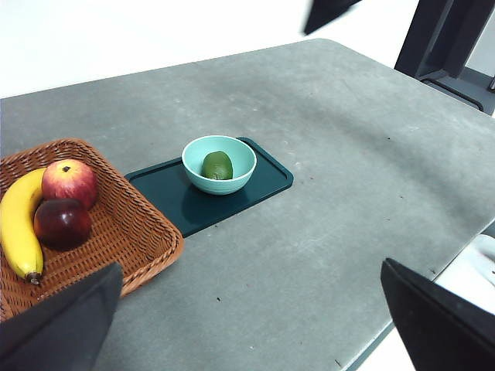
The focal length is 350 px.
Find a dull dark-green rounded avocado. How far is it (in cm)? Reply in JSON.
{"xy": [217, 164], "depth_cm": 57.0}
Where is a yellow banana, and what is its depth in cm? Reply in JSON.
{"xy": [19, 224], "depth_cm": 42.8}
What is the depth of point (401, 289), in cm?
10.5
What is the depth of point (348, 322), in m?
0.44
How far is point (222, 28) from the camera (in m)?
0.95
